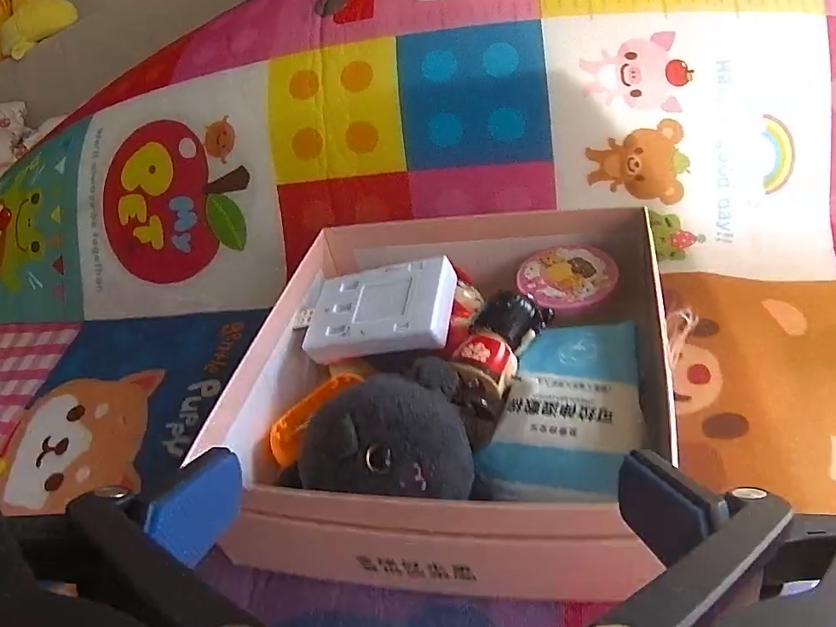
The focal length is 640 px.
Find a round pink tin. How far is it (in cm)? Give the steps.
Pixel: (567, 275)
Edge pixels: (515, 283), (618, 276)
Apparent span = √((618 - 515)² + (283 - 276)²) = 103 px
Actual span ≈ 5.7 cm
Distance = focal length · actual span / apparent span = 640 · 5.7 / 103 = 35.4 cm
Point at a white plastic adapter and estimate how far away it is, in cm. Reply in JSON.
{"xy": [386, 318], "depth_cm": 31.7}
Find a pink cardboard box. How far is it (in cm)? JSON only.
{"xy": [446, 548], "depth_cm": 22.3}
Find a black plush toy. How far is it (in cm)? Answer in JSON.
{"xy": [386, 437], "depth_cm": 23.3}
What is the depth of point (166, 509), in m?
0.097
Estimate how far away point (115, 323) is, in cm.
49.4
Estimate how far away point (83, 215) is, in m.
0.497
